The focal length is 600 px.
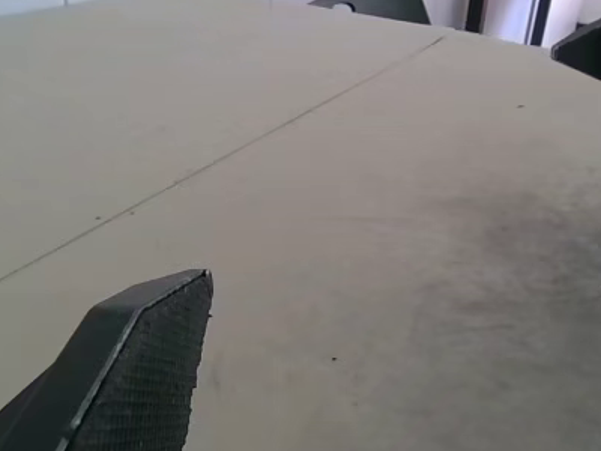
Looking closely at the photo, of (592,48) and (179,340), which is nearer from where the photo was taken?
(179,340)

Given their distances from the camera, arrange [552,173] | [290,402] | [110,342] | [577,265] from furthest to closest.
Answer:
[552,173] > [577,265] > [290,402] > [110,342]

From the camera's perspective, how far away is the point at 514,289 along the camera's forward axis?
25.1 cm

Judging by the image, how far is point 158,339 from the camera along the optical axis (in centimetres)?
8.3

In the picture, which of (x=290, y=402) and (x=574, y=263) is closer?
(x=290, y=402)

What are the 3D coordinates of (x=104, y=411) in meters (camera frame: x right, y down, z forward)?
(-0.021, 0.020, 0.066)

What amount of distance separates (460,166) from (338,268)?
0.141 m

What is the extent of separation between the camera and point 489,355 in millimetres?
215

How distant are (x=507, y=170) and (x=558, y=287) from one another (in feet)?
0.428

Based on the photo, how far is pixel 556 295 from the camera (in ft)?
0.810

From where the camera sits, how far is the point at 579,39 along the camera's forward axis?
0.250 meters

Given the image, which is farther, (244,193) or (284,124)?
(284,124)

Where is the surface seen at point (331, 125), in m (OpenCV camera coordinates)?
(0.023, -0.072, 0.428)

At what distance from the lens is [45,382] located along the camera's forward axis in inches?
2.66

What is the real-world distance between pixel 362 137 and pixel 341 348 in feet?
0.709

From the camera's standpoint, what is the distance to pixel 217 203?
1.075 feet

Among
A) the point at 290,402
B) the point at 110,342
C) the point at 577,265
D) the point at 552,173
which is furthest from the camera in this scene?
the point at 552,173

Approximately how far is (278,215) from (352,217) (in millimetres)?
39

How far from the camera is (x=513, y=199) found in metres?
0.330

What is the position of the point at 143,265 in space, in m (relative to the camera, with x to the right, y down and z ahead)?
(-0.071, 0.018, 0.276)

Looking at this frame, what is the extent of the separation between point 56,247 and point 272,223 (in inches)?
4.08

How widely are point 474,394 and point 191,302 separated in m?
0.137

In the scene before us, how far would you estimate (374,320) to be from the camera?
236mm
